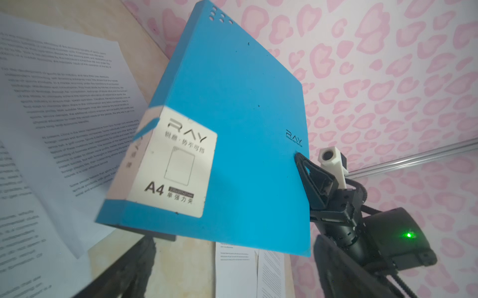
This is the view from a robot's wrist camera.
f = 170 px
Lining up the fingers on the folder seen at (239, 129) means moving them 1.0 cm to the right and 1.7 cm up.
